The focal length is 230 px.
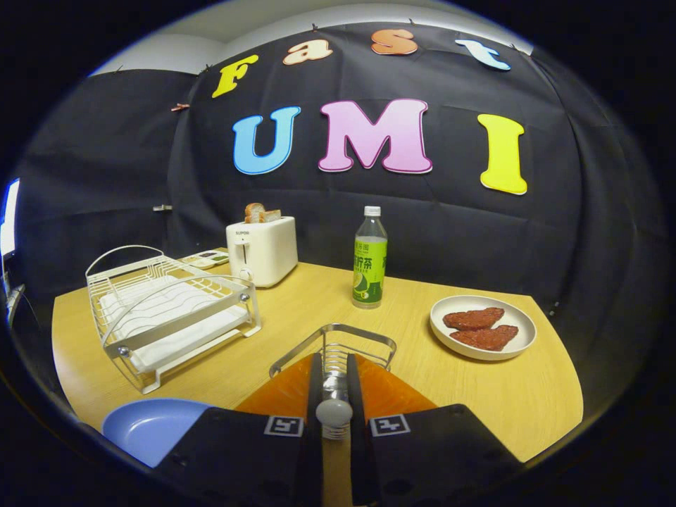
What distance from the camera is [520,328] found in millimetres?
282

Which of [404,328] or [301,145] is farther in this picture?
[301,145]

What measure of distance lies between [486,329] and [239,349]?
387mm

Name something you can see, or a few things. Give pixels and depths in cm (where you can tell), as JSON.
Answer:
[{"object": "white toaster", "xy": [262, 250], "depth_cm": 47.0}, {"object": "round blue plate", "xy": [151, 426]}, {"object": "wire basket", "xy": [334, 345]}, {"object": "grey-handled metal spoon", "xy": [334, 410], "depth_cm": 7.2}, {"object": "pale wooden tabletop", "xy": [274, 338], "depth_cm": 32.2}, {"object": "green-labelled drink bottle", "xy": [370, 260], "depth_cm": 39.2}]

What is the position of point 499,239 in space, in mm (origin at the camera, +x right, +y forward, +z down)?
(464, 545, -53)

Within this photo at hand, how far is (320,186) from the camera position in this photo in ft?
2.281

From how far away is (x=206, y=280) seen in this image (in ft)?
1.691

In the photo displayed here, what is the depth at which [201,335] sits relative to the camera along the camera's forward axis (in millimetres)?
279

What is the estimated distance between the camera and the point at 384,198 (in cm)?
63.5

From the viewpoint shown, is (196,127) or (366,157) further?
(196,127)

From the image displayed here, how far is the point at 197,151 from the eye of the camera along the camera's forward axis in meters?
0.857

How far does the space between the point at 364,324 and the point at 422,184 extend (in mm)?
464

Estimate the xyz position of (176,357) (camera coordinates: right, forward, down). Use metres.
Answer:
(-0.212, 0.215, 0.152)

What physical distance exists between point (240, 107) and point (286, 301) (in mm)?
933

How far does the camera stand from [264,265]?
479mm

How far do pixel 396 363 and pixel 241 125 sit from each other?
39.92 inches

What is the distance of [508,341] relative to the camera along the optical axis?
0.833 feet

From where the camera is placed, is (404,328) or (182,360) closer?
(182,360)
